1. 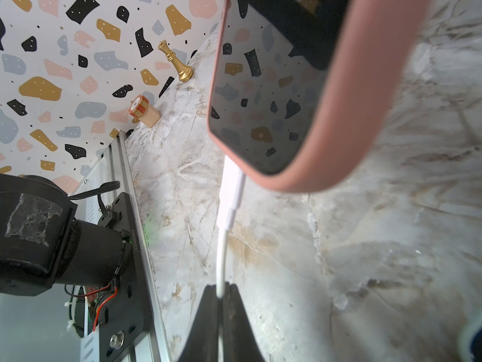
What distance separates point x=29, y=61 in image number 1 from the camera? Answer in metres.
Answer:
That's 0.323 m.
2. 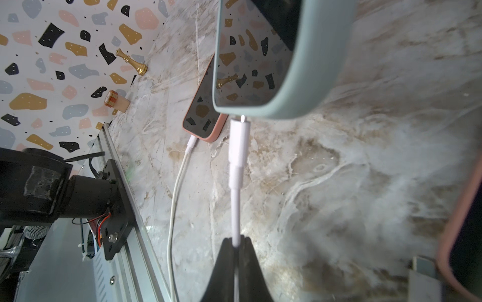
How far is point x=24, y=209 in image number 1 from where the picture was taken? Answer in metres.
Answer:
0.156 m.
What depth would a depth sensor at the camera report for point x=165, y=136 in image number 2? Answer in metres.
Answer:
About 0.279 m from the camera.
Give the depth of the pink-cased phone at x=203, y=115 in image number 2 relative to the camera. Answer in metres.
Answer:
It's about 0.216 m away.
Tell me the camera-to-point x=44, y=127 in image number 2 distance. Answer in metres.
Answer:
Around 0.445 m.
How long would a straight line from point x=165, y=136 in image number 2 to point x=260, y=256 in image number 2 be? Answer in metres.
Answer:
Estimated: 0.223 m.
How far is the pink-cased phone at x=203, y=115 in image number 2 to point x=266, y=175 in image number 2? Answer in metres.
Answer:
Approximately 0.113 m.
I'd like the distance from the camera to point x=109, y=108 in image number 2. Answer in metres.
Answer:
0.518 m from the camera.
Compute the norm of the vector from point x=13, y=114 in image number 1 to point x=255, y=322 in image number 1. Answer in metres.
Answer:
The distance is about 0.531 m.
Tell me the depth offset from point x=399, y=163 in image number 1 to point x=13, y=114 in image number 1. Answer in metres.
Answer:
It's 0.205 m farther away.
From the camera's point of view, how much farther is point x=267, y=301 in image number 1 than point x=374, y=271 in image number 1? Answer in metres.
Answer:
It's 0.022 m farther away.
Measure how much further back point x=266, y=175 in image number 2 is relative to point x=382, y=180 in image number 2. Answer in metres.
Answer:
It's 0.045 m deeper.
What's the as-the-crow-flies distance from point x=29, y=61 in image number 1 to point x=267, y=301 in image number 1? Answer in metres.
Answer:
It comes to 0.512 m.
